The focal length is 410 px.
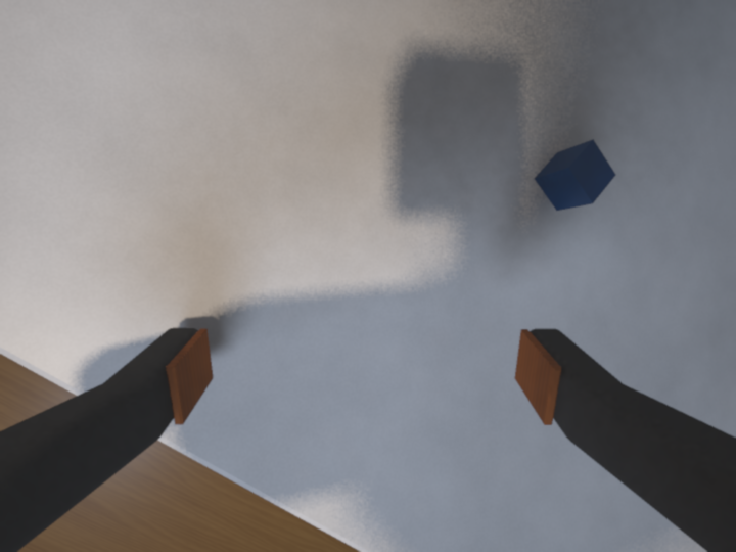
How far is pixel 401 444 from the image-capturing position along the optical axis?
0.487 ft

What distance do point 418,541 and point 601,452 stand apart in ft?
0.308

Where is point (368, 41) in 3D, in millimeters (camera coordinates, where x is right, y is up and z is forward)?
(0, 83, 145)

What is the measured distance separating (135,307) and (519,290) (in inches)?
5.43

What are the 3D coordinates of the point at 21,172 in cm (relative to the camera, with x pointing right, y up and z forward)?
(-9.1, 2.7, 10.9)

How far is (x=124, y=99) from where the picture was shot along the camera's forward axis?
118mm

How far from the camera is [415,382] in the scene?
15.1 cm

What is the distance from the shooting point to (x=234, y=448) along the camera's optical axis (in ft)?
0.419

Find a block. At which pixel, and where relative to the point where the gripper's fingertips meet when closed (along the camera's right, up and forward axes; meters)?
[576,176], offset (0.080, 0.060, 0.039)

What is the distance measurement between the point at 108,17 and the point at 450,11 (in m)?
0.116

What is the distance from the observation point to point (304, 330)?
0.136 metres

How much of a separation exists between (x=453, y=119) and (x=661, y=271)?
13.0 centimetres

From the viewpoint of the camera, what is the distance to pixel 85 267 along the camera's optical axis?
0.374 feet

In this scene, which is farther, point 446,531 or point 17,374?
point 17,374

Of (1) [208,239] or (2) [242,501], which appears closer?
(1) [208,239]

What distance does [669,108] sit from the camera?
0.203 meters

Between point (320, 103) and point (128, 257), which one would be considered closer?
point (128, 257)

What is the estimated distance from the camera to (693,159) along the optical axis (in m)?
0.209
